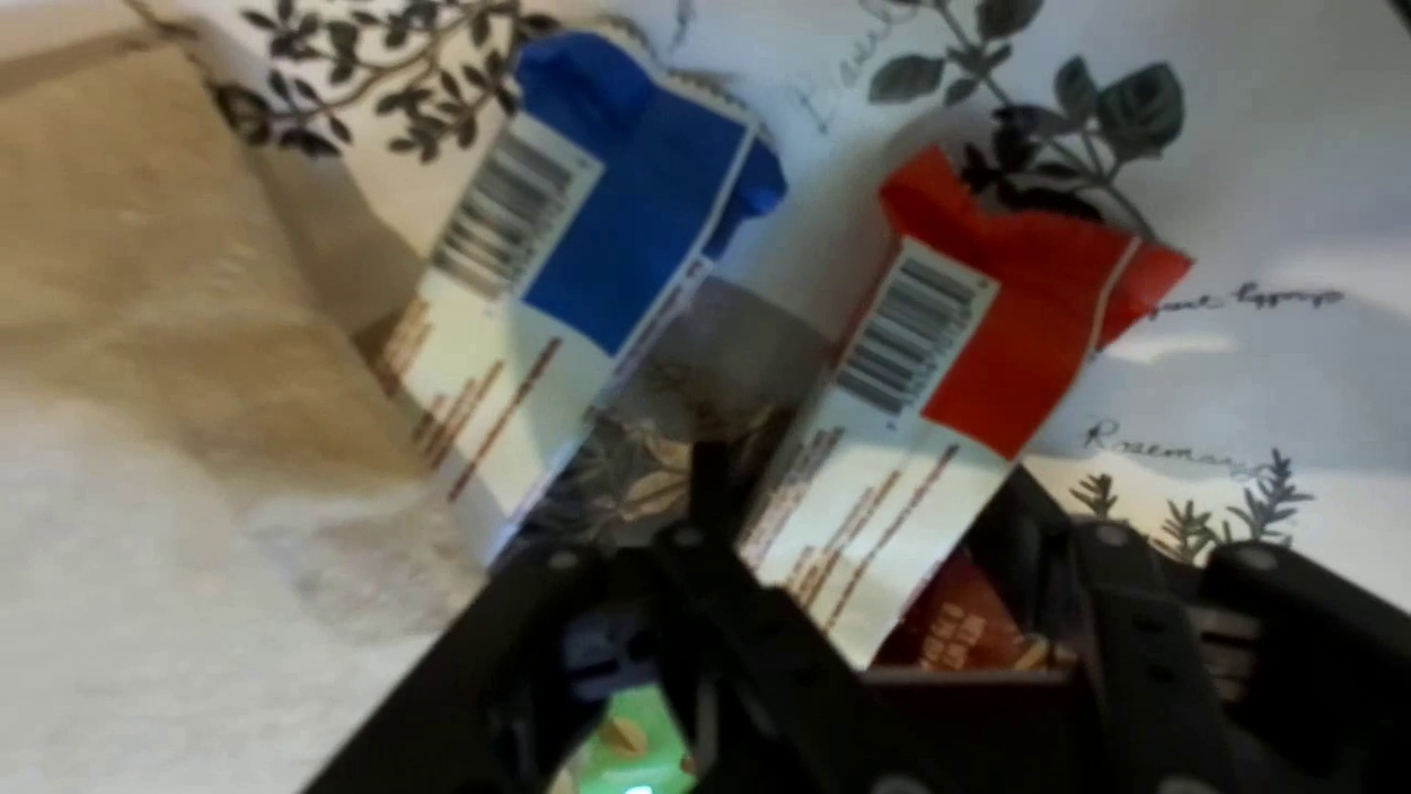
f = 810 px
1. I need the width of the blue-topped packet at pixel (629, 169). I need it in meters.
~0.037 m
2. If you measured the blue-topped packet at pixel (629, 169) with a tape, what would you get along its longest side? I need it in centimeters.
~6.9 cm
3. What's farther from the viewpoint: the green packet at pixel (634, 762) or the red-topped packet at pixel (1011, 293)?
the green packet
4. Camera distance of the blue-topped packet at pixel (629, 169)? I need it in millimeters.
~124 mm
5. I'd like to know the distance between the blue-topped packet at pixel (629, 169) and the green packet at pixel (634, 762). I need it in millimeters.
~136 mm
